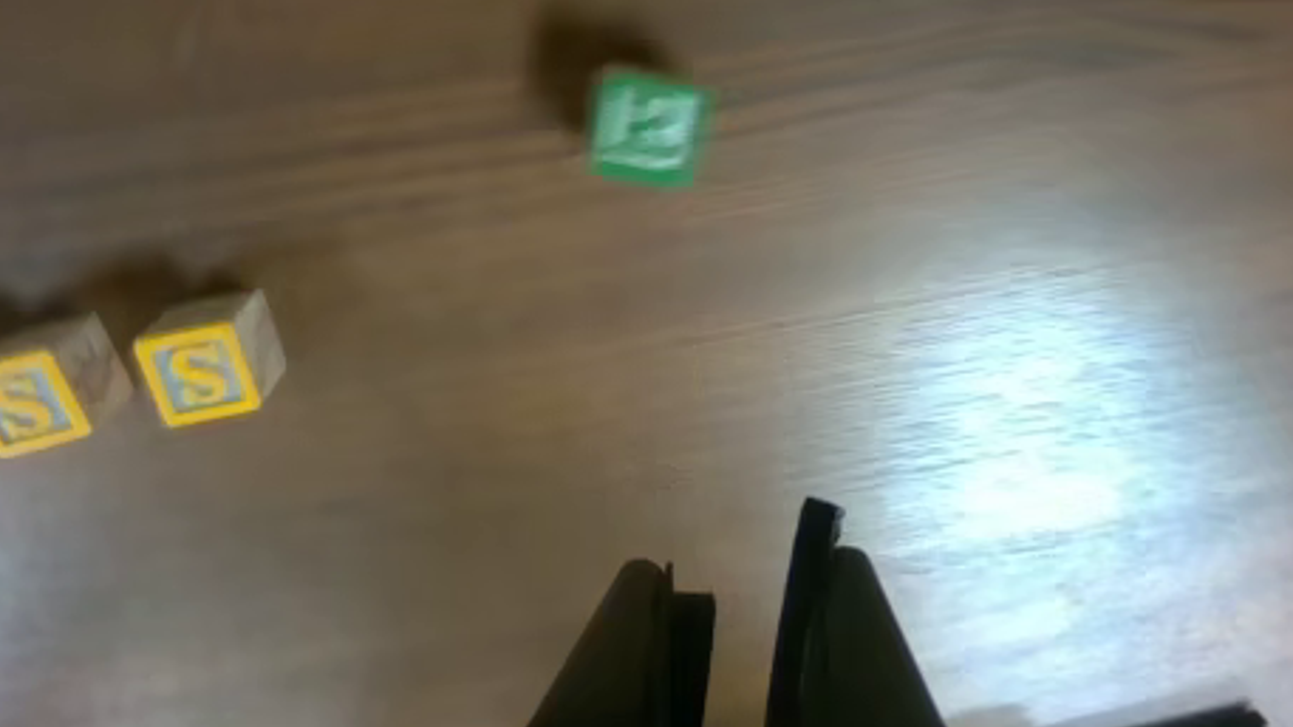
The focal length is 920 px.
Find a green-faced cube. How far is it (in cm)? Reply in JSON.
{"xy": [652, 111], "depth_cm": 26.5}
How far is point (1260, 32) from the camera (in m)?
0.315
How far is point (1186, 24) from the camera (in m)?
0.311
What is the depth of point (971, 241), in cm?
32.8
